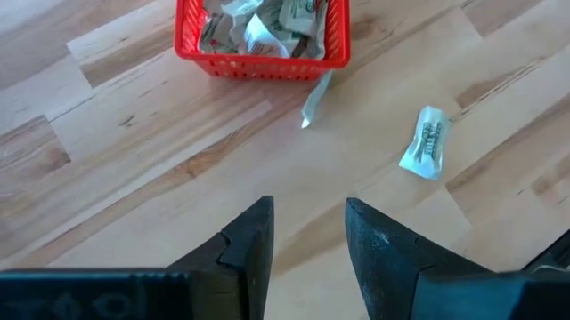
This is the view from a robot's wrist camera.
Determine the left-right offset of the packet seen at (422, 160) from the fingertips.
A) right: 10.3 centimetres
B) left: 10.3 centimetres
A) right: 10.3 centimetres
lateral/vertical alignment correction for the bright red low-walled plastic basket seen at (232, 66)
A) right: 4.8 centimetres; up: 5.0 centimetres
B) left: 4.8 centimetres; down: 5.0 centimetres
C) left: 4.8 centimetres; up: 5.0 centimetres
D) right: 4.8 centimetres; down: 5.0 centimetres
C) left: 4.8 centimetres; up: 5.0 centimetres
The packet seen at (422, 160) — how far ahead of the fingertips along the approach axis?
A) 29.3 centimetres
B) 8.7 centimetres
C) 19.6 centimetres
D) 13.1 centimetres
D) 13.1 centimetres
Looking down the gripper's axis, how far ahead of the tips is the bright red low-walled plastic basket seen at (232, 66)?
A) 11.3 centimetres
B) 6.4 centimetres
A) 11.3 centimetres
